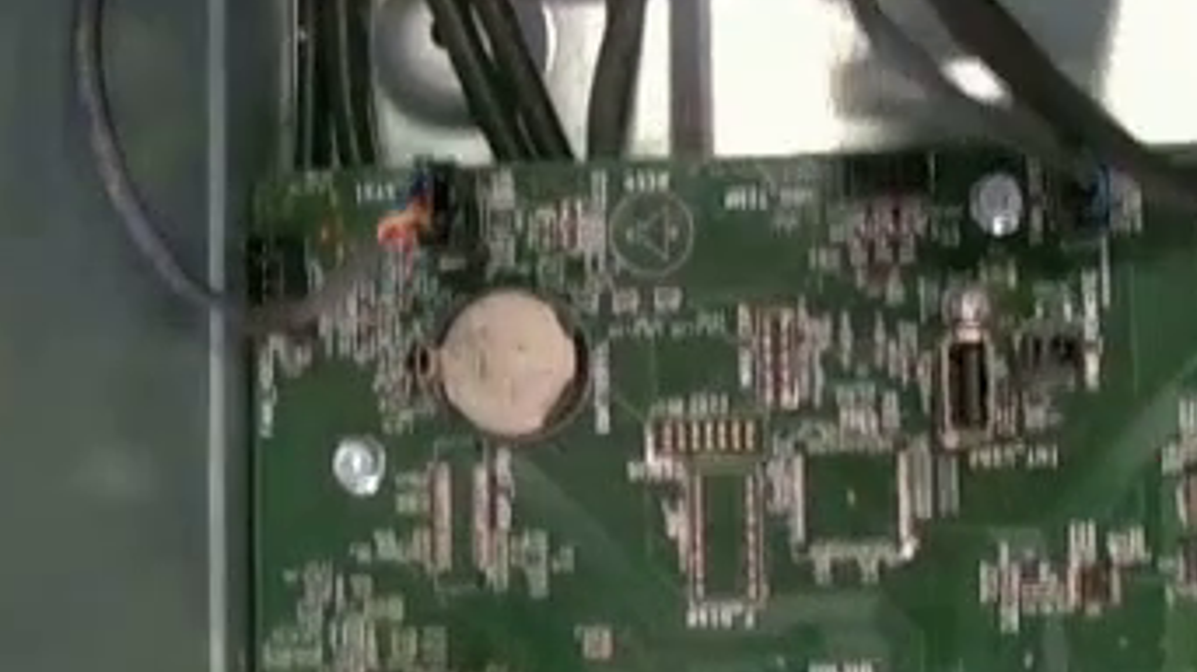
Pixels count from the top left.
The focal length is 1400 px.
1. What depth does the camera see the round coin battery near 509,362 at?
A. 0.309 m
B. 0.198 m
B. 0.198 m
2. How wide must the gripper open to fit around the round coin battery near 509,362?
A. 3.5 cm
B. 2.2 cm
B. 2.2 cm
